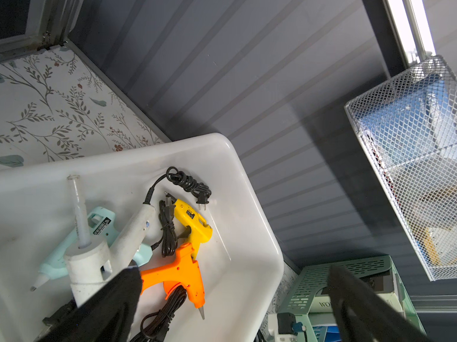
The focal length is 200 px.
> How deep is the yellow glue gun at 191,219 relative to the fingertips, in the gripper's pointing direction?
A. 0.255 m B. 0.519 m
A
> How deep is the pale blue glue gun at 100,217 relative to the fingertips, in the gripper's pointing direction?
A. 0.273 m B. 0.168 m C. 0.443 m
B
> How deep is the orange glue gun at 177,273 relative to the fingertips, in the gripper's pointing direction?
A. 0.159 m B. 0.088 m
A
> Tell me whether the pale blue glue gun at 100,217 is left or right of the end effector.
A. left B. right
A
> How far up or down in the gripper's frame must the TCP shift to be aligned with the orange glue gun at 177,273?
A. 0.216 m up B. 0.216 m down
B
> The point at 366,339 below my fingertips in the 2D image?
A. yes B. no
A
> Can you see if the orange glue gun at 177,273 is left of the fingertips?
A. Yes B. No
A
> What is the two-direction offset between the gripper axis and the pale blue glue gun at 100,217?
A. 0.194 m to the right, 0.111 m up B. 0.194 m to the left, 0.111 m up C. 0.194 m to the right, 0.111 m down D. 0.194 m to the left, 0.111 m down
D
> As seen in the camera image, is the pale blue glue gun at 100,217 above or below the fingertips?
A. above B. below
A
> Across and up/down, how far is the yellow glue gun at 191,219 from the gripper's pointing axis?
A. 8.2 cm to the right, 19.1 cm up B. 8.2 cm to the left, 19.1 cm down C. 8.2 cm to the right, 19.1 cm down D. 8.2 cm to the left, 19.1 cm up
B
